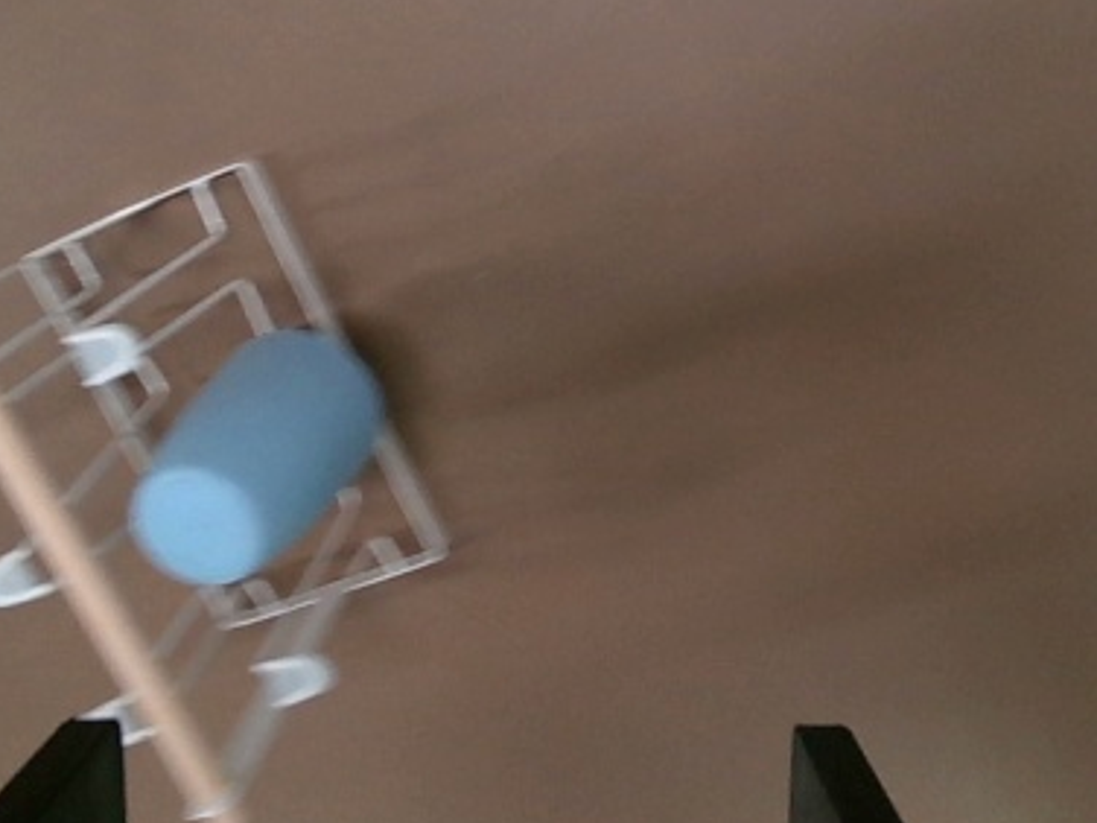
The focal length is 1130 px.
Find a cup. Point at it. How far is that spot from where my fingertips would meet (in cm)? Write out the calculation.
Where the fingertips would meet: at (463, 743), depth ~ 16.4 cm
Cup: at (261, 456), depth ~ 46.1 cm
Forward = object depth - fingertip depth = 46.1 - 16.4 = 29.7 cm
Right of the fingertips ~ -10.1 cm
Down from the fingertips ~ -0.5 cm
Total distance = sqrt(forward**2 + right**2 + down**2) = sqrt(29.7**2 + (-10.1)**2 + (-0.5)**2) = 31.4 cm
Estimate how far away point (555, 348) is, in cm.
55.9
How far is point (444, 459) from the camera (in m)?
0.588
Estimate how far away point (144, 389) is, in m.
0.596
